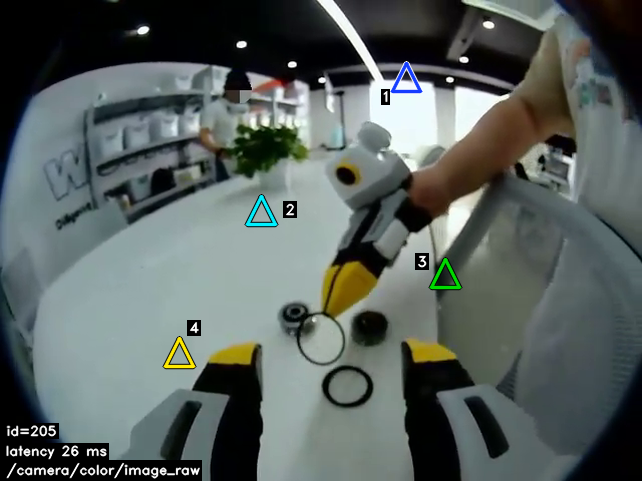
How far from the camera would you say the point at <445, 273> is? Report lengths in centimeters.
Approximately 31.5 cm

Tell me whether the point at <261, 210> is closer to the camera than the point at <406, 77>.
Yes

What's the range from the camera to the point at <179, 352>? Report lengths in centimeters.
Approximately 19.3 cm

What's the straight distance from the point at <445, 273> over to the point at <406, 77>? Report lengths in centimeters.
Approximately 542.8 cm

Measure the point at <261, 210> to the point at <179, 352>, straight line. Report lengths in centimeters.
Approximately 49.7 cm

